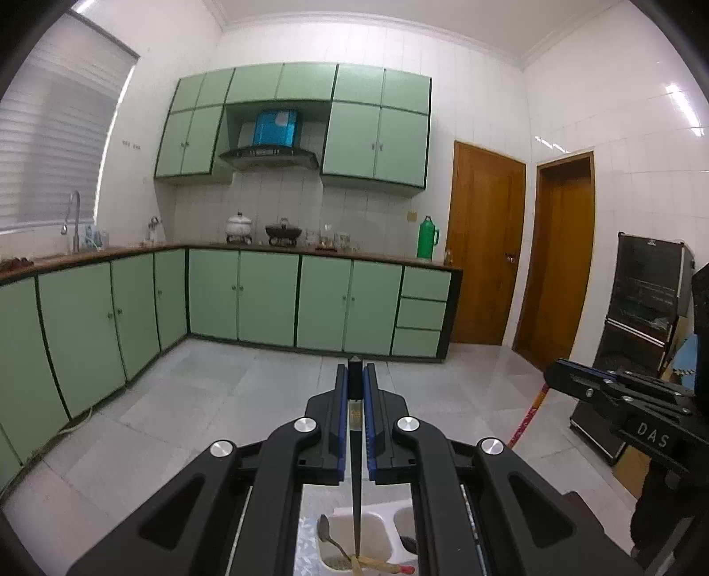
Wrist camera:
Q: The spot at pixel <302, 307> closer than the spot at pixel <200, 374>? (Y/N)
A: N.
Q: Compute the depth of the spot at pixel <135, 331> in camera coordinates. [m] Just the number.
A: 1.24
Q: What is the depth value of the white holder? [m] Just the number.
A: 0.21
